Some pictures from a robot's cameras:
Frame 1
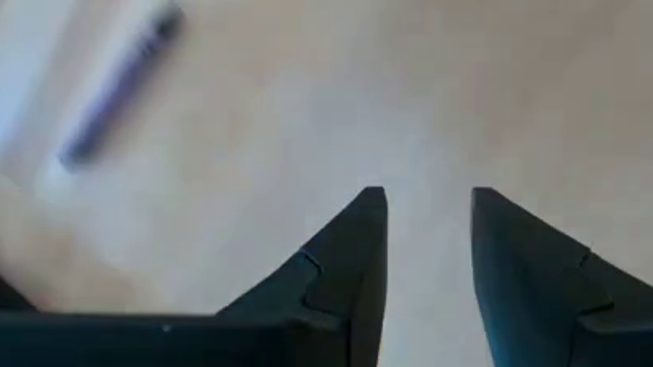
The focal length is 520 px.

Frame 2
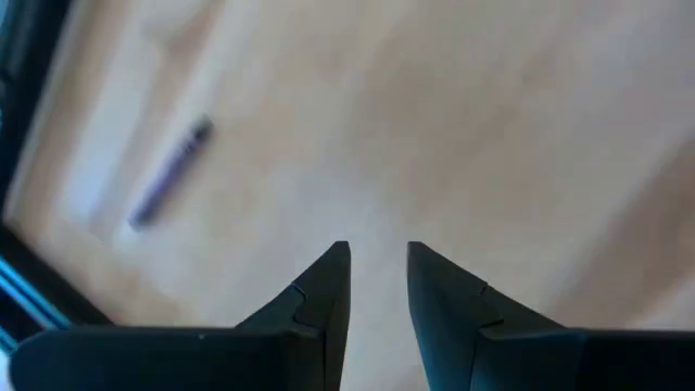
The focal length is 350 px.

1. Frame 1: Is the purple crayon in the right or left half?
Left.
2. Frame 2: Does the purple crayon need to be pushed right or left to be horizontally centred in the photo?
Right.
